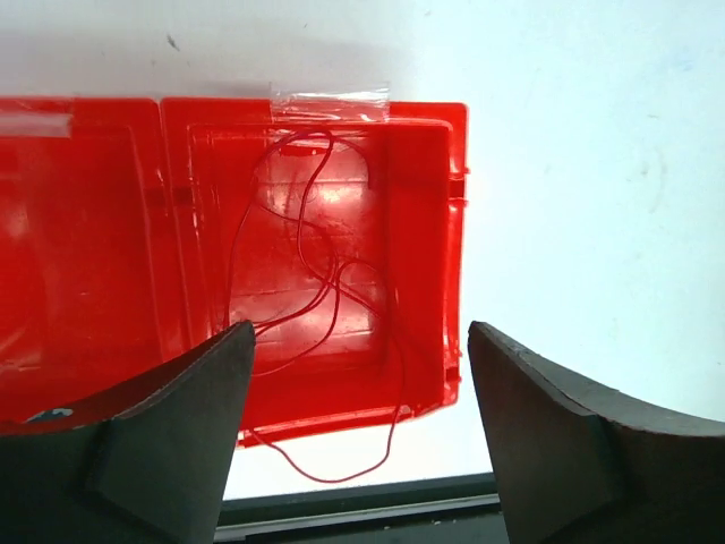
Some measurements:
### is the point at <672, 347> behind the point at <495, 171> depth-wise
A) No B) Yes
B)

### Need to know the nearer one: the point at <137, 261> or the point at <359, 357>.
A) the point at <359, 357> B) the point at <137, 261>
B)

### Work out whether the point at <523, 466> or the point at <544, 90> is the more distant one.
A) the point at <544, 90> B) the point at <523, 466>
A)

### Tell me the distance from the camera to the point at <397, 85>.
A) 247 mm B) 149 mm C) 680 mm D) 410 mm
A)

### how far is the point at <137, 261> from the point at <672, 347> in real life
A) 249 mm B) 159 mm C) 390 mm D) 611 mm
C)

